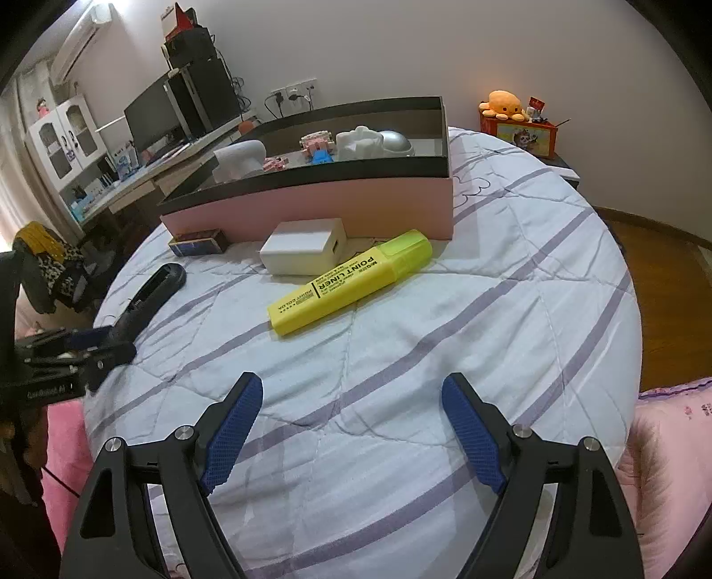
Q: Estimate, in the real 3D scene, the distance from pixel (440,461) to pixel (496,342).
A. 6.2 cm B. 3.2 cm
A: A.
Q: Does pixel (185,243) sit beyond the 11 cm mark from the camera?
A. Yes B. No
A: A.
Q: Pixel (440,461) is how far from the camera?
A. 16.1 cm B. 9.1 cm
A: B.
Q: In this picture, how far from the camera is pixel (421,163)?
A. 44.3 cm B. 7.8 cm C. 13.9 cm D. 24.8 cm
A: C.
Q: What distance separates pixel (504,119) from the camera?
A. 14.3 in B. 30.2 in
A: B.
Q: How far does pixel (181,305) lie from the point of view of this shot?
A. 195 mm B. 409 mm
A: A.
